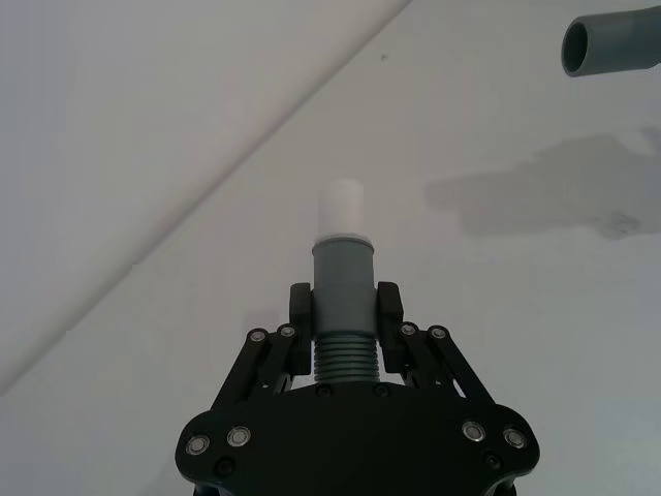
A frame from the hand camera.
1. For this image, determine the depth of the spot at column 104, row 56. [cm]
23.4 centimetres
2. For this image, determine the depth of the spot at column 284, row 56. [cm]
37.5 centimetres
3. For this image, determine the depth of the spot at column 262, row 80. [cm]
36.0 centimetres
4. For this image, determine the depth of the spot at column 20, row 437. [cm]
25.8 centimetres
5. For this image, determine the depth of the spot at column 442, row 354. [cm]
14.3 centimetres
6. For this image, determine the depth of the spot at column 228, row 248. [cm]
32.1 centimetres
